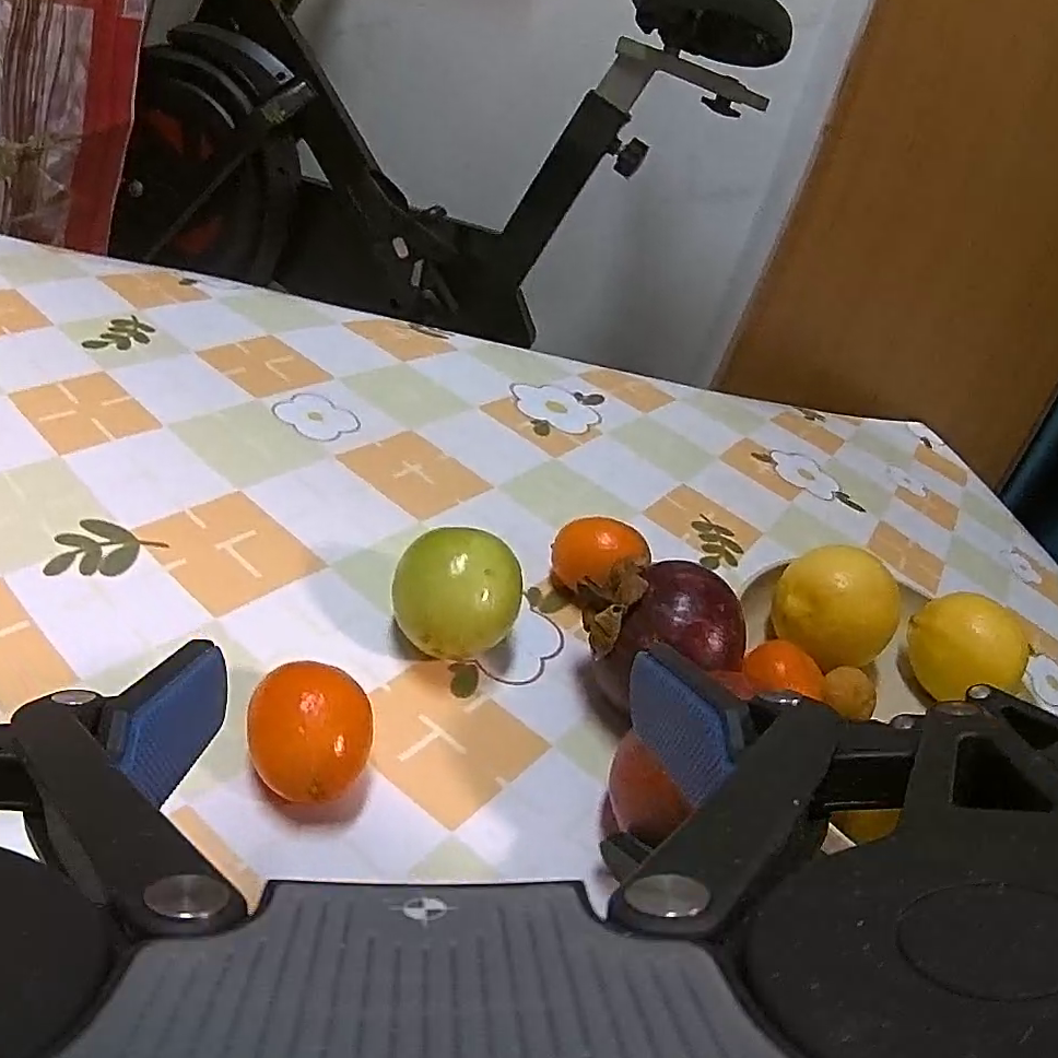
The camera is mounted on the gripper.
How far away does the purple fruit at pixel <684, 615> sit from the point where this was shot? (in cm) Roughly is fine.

about 26 cm

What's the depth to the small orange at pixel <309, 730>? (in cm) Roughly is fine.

about 22 cm

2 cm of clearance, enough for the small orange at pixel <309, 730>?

no

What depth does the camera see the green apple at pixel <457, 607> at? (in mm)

about 272 mm

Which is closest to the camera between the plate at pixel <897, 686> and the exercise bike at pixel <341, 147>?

the plate

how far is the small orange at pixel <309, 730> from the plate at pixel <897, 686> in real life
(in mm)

about 285 mm

